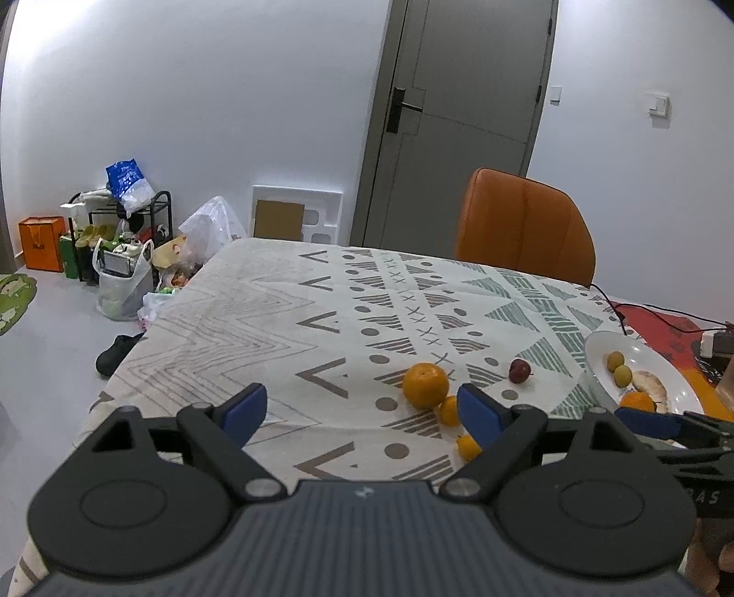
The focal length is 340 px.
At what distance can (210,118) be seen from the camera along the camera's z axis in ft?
4.605

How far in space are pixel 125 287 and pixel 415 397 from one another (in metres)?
1.567

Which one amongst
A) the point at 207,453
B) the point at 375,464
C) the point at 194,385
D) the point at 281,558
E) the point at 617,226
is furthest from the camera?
the point at 617,226

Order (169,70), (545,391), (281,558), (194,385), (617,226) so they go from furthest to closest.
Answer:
(169,70)
(617,226)
(545,391)
(194,385)
(281,558)

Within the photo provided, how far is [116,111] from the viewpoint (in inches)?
50.12

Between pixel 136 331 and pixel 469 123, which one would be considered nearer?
pixel 136 331

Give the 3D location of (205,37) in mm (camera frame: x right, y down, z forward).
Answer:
(-788, -1341, 1164)

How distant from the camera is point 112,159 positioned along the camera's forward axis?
140.9 cm

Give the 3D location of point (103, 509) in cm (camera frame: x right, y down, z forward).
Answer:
(-4.9, 3.8, 4.1)

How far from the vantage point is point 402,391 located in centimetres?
29.2

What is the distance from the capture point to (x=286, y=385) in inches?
10.71

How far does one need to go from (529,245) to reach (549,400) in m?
0.673

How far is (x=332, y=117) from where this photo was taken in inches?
58.14

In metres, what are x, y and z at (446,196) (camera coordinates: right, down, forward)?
(0.439, -0.585, 1.722)

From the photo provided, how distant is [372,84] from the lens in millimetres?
1400

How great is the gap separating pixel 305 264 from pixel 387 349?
0.670 feet

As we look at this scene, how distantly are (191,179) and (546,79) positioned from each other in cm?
200.4

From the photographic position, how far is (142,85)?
1.231m

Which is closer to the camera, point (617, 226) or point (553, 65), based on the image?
point (617, 226)

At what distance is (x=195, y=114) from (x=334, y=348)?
66.19 inches

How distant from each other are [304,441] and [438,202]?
169.6 centimetres

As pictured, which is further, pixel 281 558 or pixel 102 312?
pixel 102 312

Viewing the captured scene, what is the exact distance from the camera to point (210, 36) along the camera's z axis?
116.7cm
